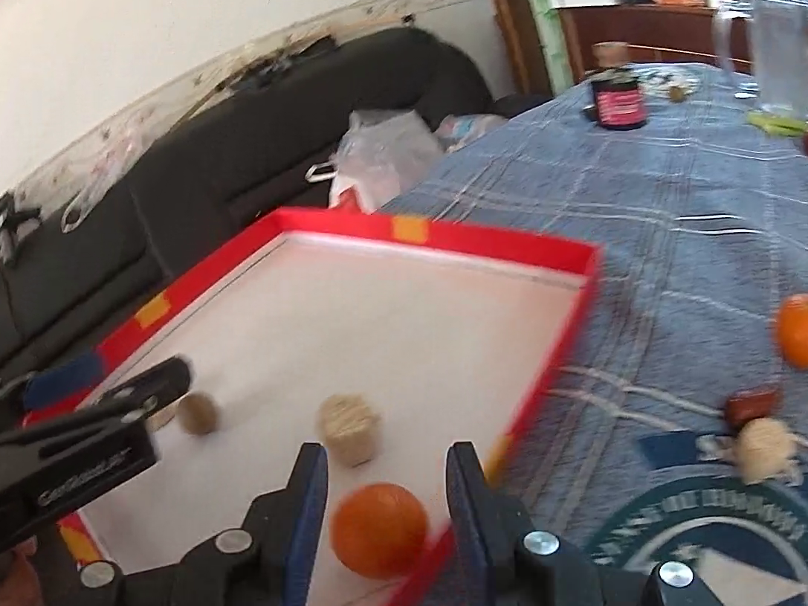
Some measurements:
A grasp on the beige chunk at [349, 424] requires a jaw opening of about 2.4 centimeters.
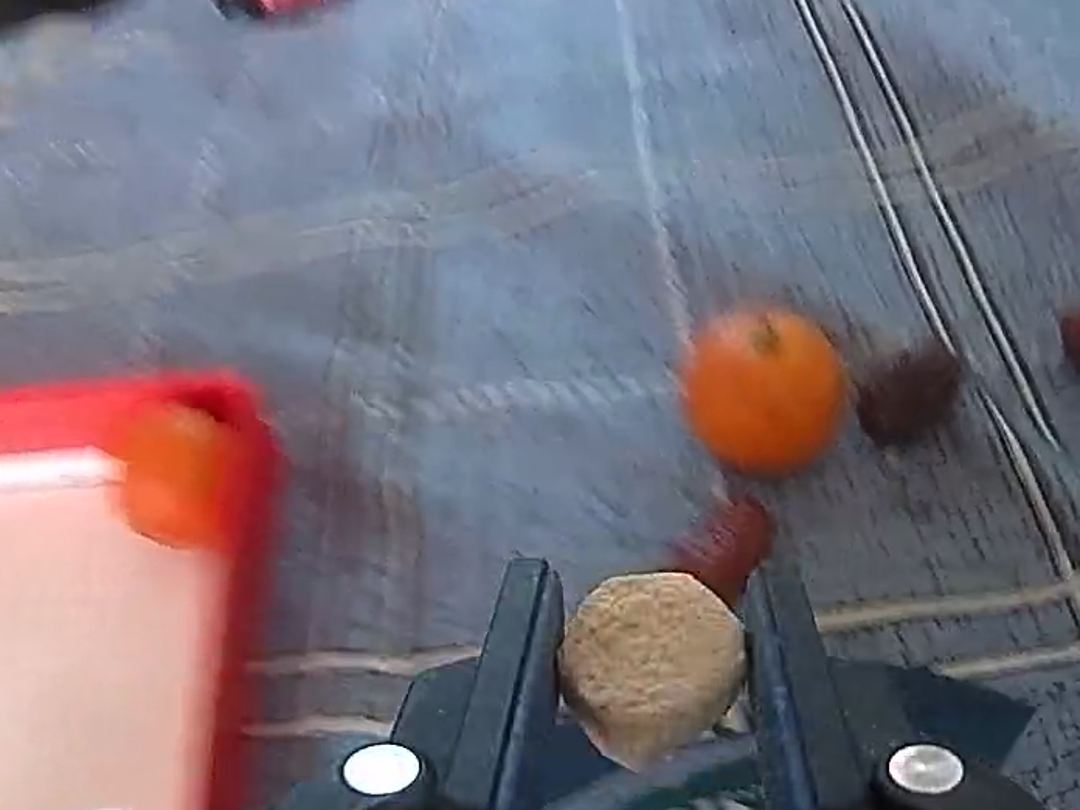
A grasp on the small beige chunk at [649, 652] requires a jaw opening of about 2.3 centimeters.
